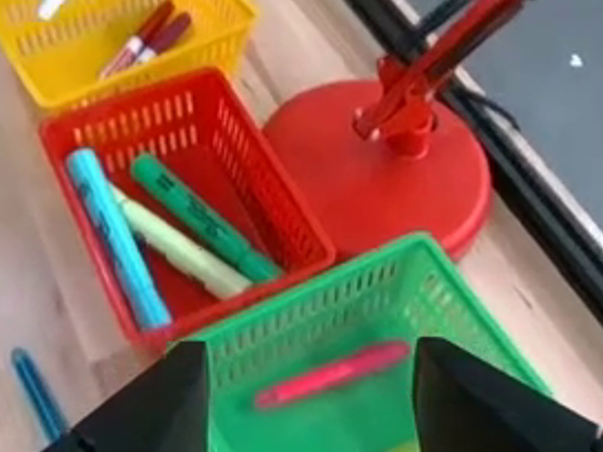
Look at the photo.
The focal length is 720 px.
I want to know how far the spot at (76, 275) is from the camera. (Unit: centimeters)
approx. 40.9 centimeters
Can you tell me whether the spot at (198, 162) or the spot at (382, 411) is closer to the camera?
the spot at (382, 411)
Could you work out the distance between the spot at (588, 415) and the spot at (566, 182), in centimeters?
approx. 130.8 centimeters
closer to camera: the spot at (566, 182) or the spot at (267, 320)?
the spot at (267, 320)
